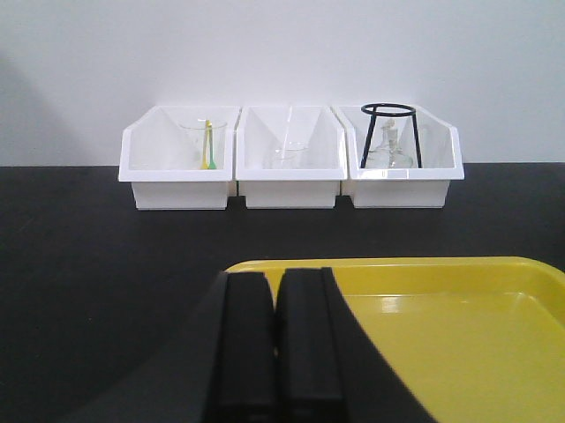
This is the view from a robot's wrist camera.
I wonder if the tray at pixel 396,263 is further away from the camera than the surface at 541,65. No
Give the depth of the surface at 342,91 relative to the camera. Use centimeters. Around 78.5 cm
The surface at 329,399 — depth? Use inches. Around 2.7 in
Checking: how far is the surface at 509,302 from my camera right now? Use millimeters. Around 428 mm
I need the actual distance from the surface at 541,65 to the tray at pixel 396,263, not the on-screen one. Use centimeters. Around 57.5 cm
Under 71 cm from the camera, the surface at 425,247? Yes
